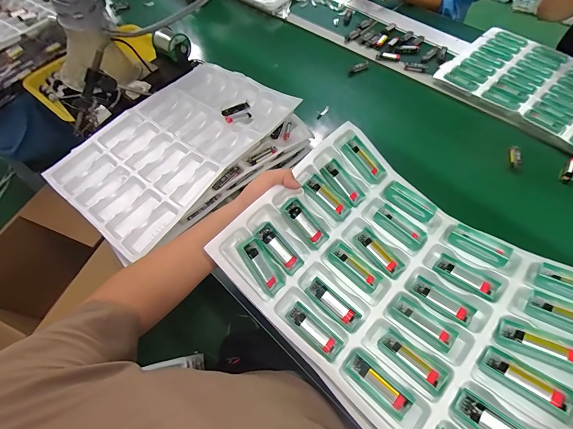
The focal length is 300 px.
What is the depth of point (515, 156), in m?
0.655
